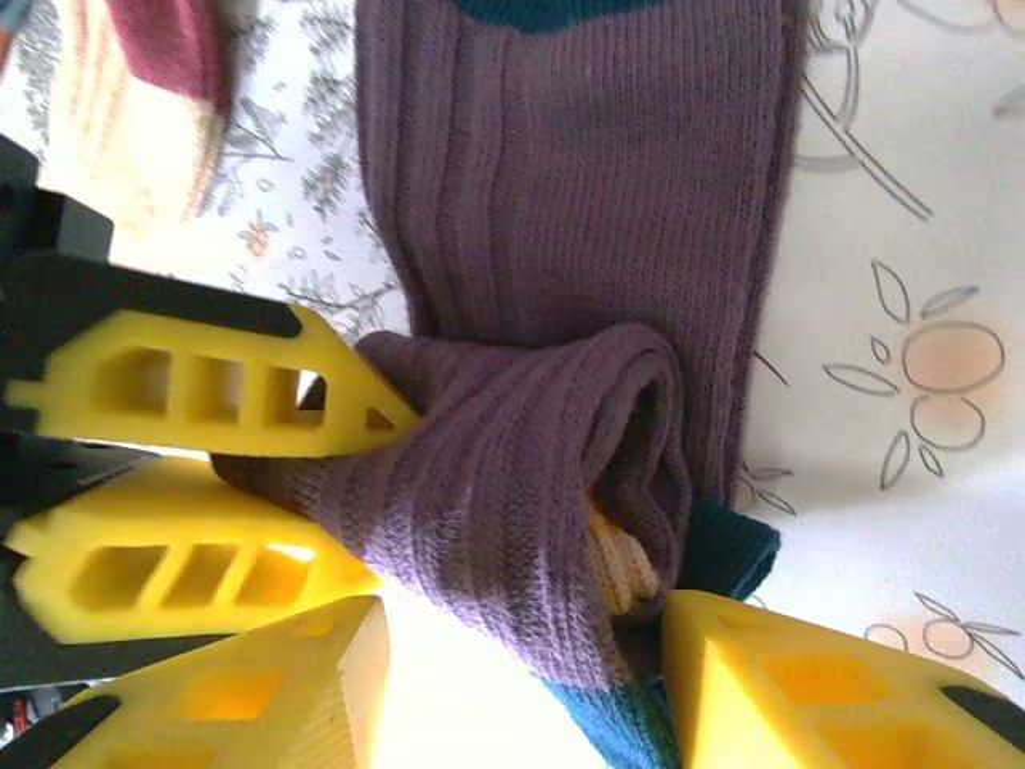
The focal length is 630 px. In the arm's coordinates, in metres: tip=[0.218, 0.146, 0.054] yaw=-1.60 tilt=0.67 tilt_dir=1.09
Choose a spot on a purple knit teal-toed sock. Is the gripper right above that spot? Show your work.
Purple knit teal-toed sock: at (574, 180)
Where the gripper would land: (525, 622)
Error right in the picture ~ -0.013 m (measured parallel to the ground, though from here the point appears right of the landing spot)
Error up in the picture ~ 0.069 m
Picture right, in the arm's axes = (cos(yaw), sin(yaw)) = (cos(-1.60), sin(-1.60)) = (-0.029, -1.000)
Picture up, in the arm's axes = (-sin(yaw), cos(yaw)) = (1.000, -0.029)
Move = error right * picture right + error up * picture up = -0.013 * (-0.029, -1.000) + 0.069 * (1.000, -0.029) = (0.069, 0.011) m
Target = tip + move = (0.218, 0.146) + (0.069, 0.011) = (0.287, 0.157) m
Length of the move = sqrt(0.069**2 + 0.011**2) = 0.070 m
Lined up (within 0.02 m)? 0.070 >= 0.02, so no
